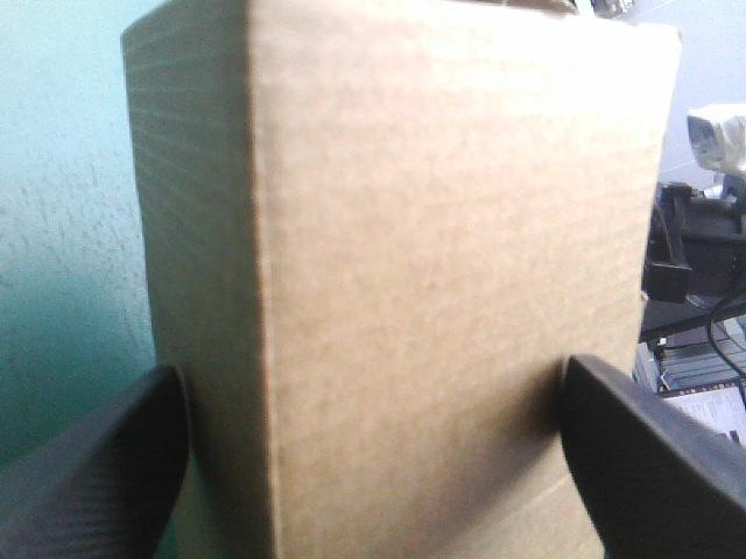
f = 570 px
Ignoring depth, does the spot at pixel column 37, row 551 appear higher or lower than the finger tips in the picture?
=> lower
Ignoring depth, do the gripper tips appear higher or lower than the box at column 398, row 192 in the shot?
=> lower
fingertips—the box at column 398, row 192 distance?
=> 0.054 metres
